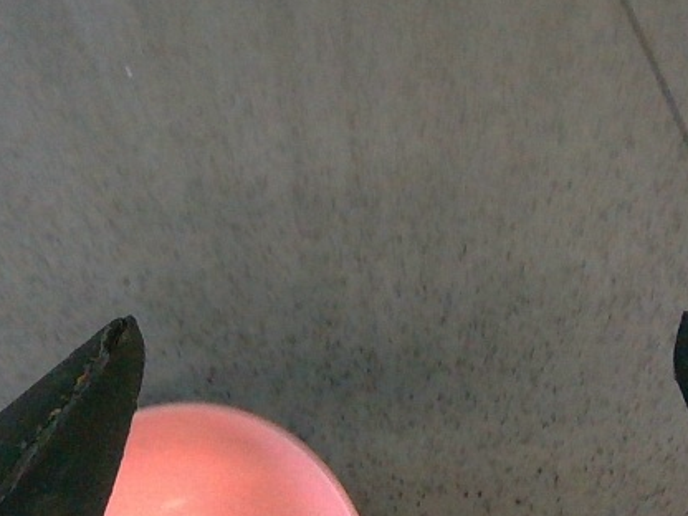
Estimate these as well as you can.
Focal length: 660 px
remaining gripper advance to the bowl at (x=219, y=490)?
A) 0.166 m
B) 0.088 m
B

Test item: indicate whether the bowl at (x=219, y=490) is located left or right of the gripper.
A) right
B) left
B

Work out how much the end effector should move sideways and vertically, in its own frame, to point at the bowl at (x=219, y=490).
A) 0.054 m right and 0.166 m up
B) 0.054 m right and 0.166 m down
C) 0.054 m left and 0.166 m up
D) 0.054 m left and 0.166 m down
D

